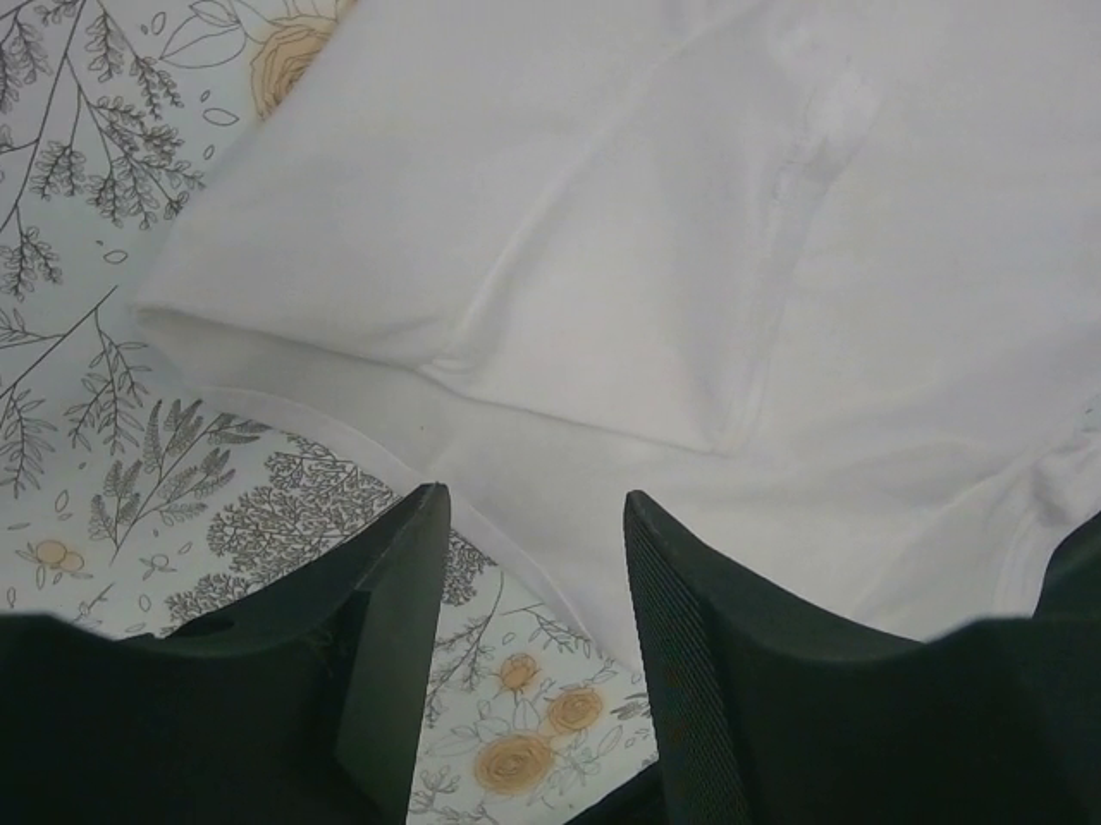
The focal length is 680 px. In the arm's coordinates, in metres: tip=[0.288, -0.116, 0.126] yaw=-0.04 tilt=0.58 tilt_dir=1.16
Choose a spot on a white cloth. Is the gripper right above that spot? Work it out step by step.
White cloth: pixel (750, 262)
Where the gripper would land: (466, 367)
Error right in the image ≈ 0.112 m
Error up in the image ≈ 0.036 m
Image right, in the arm's axes = (cos(yaw), sin(yaw)) = (cos(-0.04), sin(-0.04)) = (0.999, -0.040)
Image up, in the arm's axes = (-sin(yaw), cos(yaw)) = (0.040, 0.999)
Move = error right × image right + error up × image up = 0.112 × (0.999, -0.040) + 0.036 × (0.040, 0.999) = (0.113, 0.031) m
New position = tip + move = (0.288, -0.116) + (0.113, 0.031) = (0.401, -0.085) m
Length of the move = √(0.113² + 0.031²) = 0.117 m
Lined up (within 0.02 m)? 0.117 ≥ 0.02, so no
